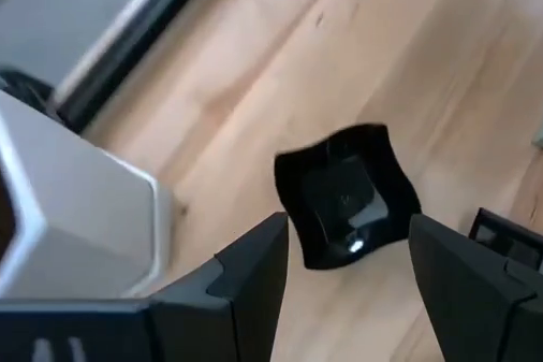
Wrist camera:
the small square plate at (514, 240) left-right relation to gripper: right
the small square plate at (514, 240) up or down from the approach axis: down
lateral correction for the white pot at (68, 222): left: 12.5 cm
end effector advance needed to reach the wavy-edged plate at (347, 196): 15.3 cm
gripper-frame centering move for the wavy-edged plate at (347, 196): right: 0.8 cm, then down: 5.6 cm
